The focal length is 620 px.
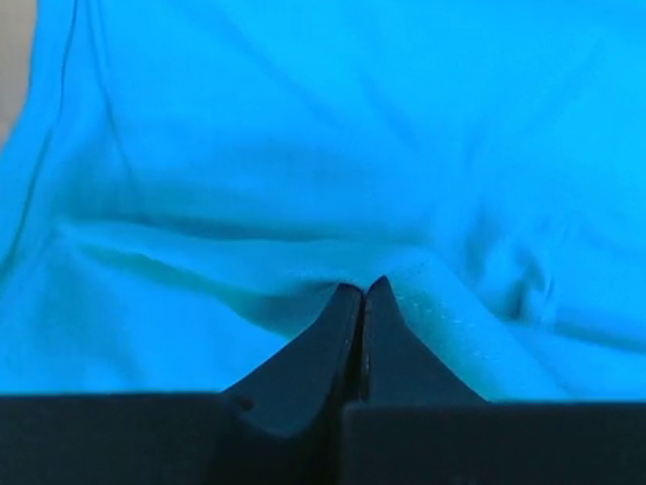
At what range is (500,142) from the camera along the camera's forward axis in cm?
24.8

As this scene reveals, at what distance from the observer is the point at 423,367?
0.09m

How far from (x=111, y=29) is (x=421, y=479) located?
0.24 metres

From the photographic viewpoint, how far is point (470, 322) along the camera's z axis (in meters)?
0.25

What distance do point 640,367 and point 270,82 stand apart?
0.20m

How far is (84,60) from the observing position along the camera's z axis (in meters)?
0.24

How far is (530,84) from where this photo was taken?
0.24 metres

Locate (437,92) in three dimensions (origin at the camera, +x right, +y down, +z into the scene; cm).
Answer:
(4.6, -6.1, 24.4)

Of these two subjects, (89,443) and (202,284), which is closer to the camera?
(89,443)

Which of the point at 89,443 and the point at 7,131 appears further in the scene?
the point at 7,131

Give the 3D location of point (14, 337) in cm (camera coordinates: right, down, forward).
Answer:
(-11.3, 3.5, 24.2)

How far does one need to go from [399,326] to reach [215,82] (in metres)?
0.16

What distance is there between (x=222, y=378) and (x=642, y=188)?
191mm

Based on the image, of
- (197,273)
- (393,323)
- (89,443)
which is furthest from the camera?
(197,273)

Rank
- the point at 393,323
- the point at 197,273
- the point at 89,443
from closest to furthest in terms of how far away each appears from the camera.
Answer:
the point at 89,443 → the point at 393,323 → the point at 197,273

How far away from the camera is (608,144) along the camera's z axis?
0.25 metres

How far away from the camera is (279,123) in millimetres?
242

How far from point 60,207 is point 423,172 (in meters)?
0.14

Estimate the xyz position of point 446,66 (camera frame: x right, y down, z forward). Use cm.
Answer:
(5.0, -7.1, 24.2)

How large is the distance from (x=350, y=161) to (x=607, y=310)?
0.424 feet

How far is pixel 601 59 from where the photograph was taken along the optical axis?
9.62 inches

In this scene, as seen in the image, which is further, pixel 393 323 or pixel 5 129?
pixel 5 129

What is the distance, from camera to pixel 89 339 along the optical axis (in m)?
0.24
